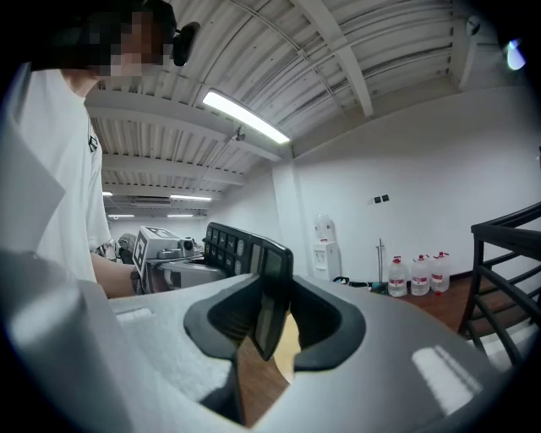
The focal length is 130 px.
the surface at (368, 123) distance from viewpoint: 1.4 m.
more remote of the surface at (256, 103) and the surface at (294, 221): The surface at (294, 221).
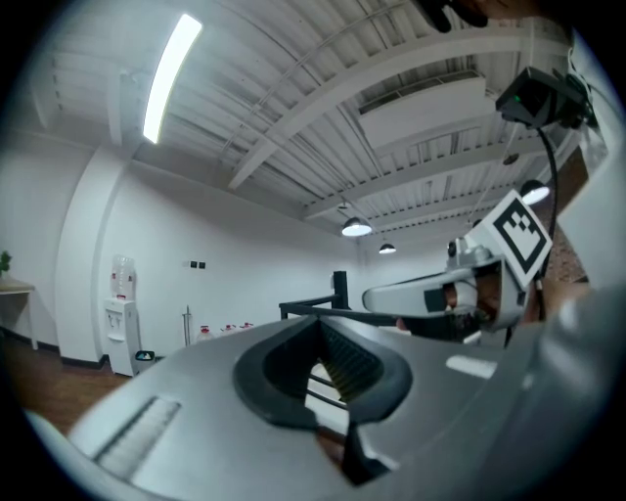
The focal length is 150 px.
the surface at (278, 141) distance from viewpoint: 1.4 m.
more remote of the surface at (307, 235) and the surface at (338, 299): The surface at (307, 235).
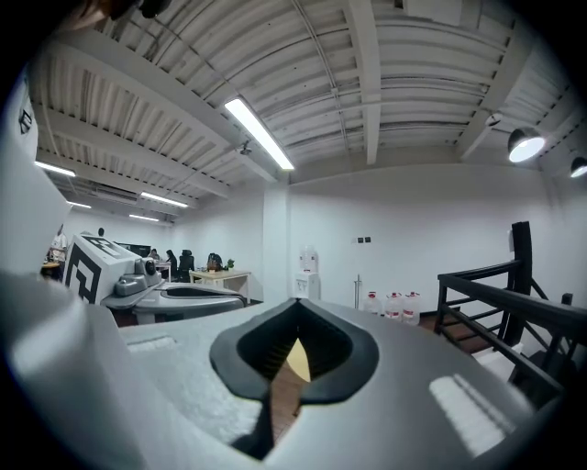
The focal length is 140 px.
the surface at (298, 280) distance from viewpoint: 2.1 m.
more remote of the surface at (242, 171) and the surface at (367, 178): The surface at (242, 171).
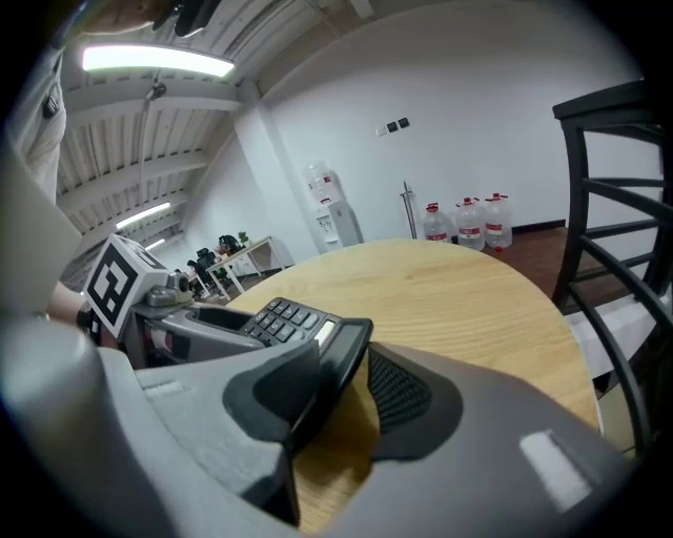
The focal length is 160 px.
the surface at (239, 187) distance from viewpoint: 2.1 m.
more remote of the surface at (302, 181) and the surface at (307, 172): The surface at (302, 181).
